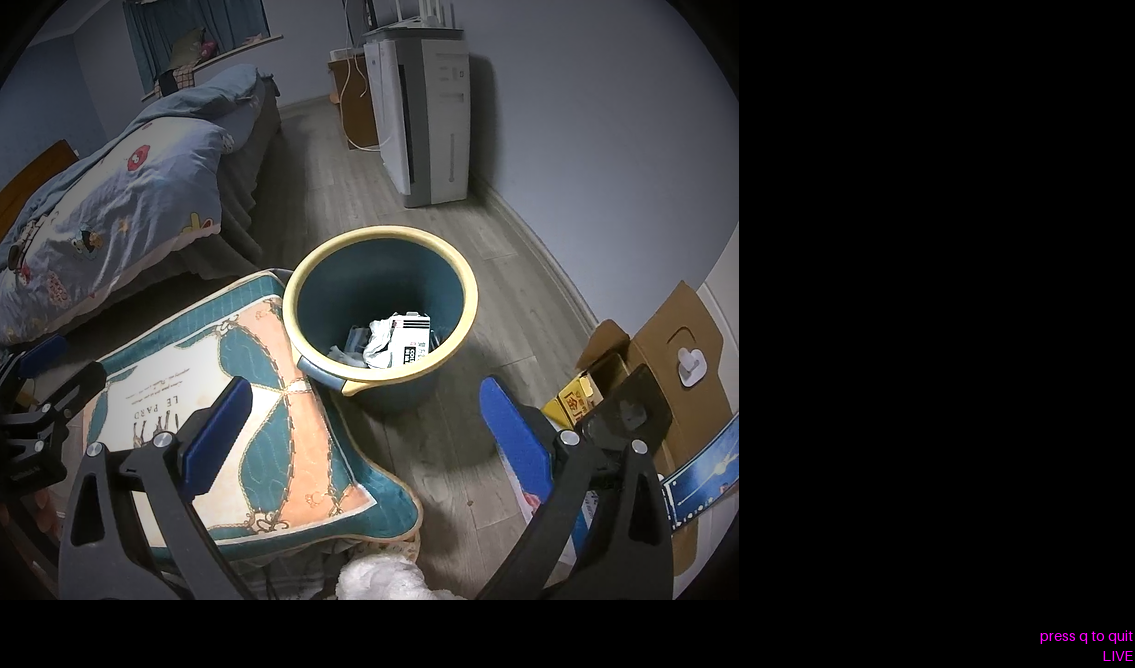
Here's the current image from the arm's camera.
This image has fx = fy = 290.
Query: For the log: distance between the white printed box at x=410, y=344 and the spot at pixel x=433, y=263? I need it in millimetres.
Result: approx. 141 millimeters
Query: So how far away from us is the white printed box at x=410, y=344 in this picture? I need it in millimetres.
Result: approx. 474 millimeters
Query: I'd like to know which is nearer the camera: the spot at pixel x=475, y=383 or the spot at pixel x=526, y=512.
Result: the spot at pixel x=526, y=512
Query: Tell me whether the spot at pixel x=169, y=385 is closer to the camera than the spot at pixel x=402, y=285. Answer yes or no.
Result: yes
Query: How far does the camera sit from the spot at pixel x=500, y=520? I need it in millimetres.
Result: approx. 353 millimeters
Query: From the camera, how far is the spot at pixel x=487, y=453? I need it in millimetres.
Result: approx. 440 millimeters
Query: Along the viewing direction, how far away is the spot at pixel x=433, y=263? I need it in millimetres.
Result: approx. 434 millimeters
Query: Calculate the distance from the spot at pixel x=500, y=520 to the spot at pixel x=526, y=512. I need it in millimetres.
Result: approx. 49 millimeters
